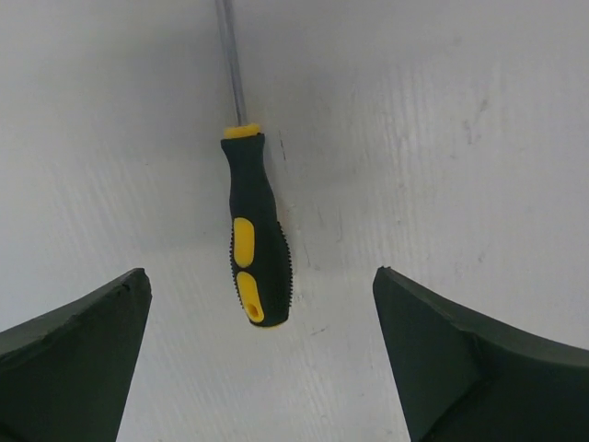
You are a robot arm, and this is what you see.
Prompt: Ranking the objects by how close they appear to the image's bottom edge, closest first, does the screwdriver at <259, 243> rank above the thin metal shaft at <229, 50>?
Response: yes

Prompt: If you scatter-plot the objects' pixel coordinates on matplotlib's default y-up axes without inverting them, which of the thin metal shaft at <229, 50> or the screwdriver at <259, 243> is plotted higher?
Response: the screwdriver

